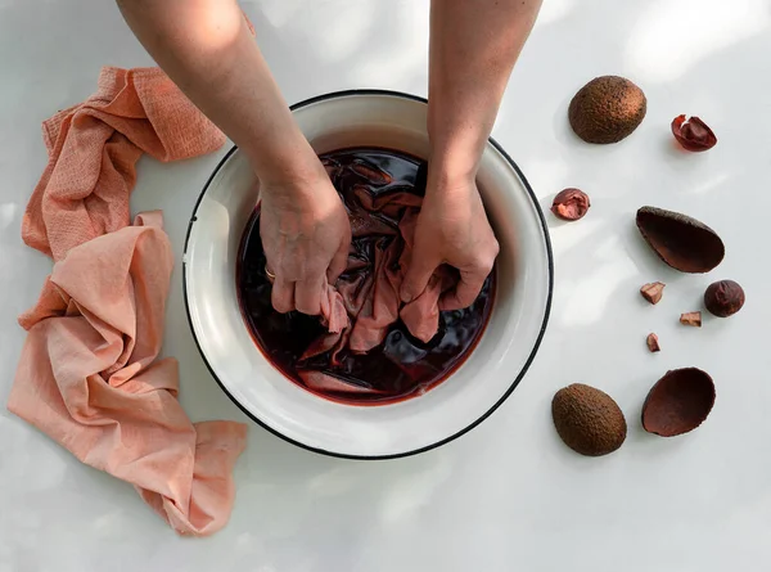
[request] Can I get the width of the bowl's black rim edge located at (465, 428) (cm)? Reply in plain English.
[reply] The real width of the bowl's black rim edge located at (465, 428) is roughly 36.0 cm.
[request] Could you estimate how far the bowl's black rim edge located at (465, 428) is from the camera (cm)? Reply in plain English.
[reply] The bowl's black rim edge located at (465, 428) appears at a camera distance of 114.5 cm.
